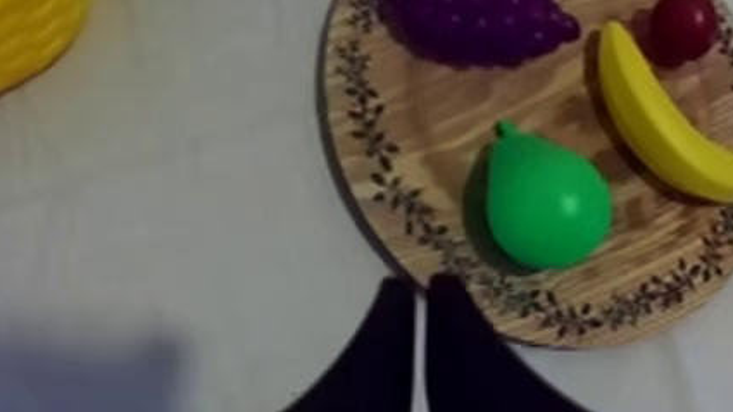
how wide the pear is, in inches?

3.0

